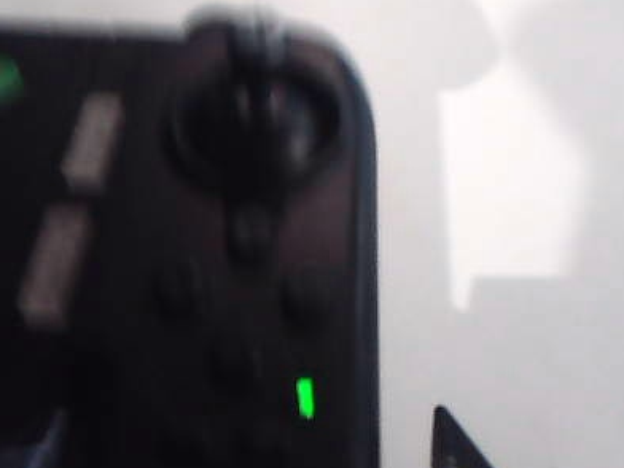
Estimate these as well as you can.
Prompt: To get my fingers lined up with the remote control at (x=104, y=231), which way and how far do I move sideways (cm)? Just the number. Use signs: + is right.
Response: -2.4

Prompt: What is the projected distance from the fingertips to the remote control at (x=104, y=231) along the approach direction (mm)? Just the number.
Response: 24

